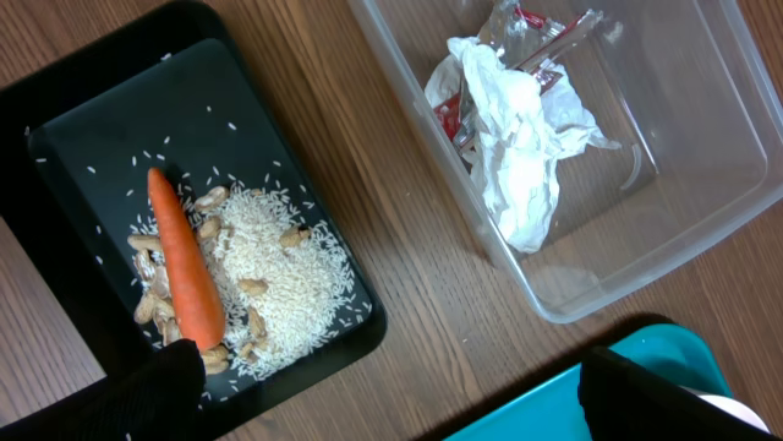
Reading the photo left to right like a line of English text, do you come to the black tray @ (93, 112) after or before the photo's centre? Answer: Before
Gust hitting the teal tray @ (542, 415) on its centre-facing side: would it move right or left in the photo? Answer: Right
